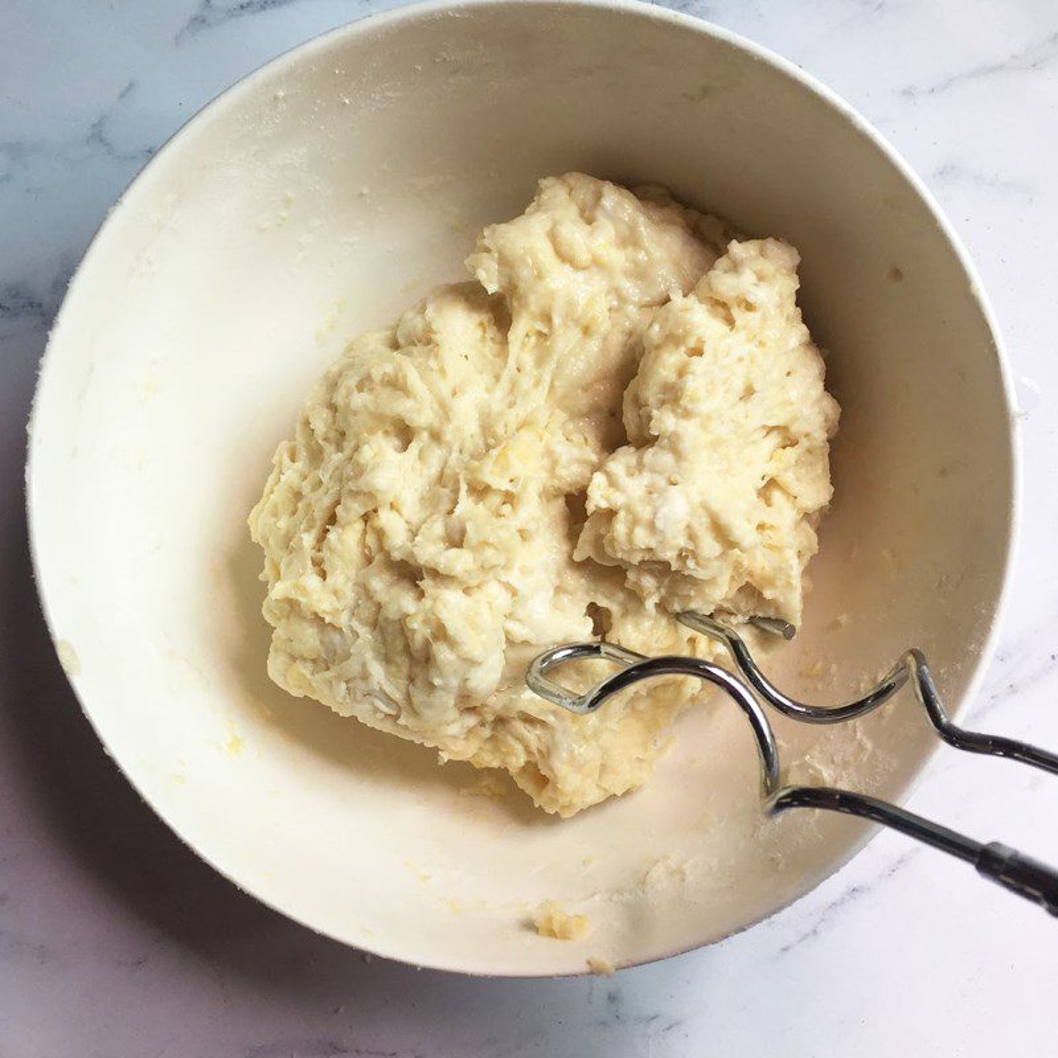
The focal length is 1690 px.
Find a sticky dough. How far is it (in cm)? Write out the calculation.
Position in the image: (552, 486)
Edges: (340, 713), (774, 242)
Apparent size = sqrt((774 - 340)**2 + (713 - 242)**2) = 640 px
Real size ~ 17.0 cm
Distance = focal length * real size / apparent size = 1690 * 17.0 / 640 = 44.9 cm
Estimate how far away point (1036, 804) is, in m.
0.495
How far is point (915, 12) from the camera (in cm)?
49.0
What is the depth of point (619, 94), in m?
0.445
